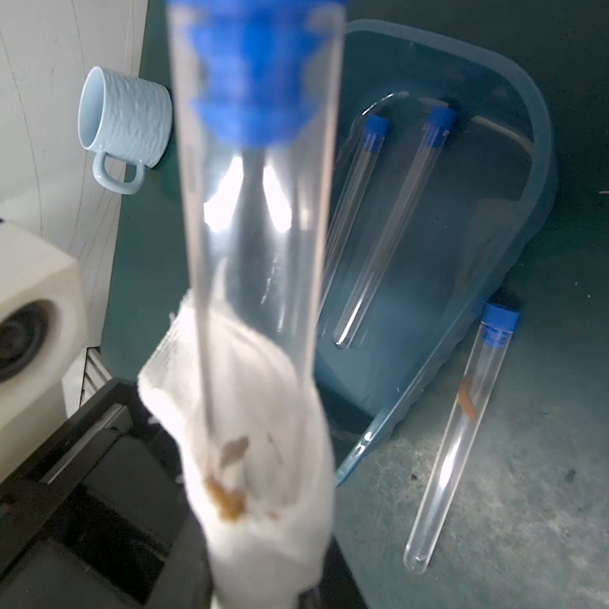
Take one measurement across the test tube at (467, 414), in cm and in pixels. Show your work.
True size ≈ 15.9 cm
Edge pixels: (415, 572), (503, 307)
Apparent size = √((503 − 415)² + (572 − 307)²) = 279 px
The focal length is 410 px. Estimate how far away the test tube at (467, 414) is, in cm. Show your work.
Depth = focal length × true size ÷ apparent size = 410 × 15.9 ÷ 279 = 23.4 cm
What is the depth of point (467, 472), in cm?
22.9
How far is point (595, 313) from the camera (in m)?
0.192
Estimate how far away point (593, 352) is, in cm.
19.2
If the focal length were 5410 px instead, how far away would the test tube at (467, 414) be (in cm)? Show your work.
Depth = focal length × true size ÷ apparent size = 5410 × 15.9 ÷ 279 = 308.3 cm
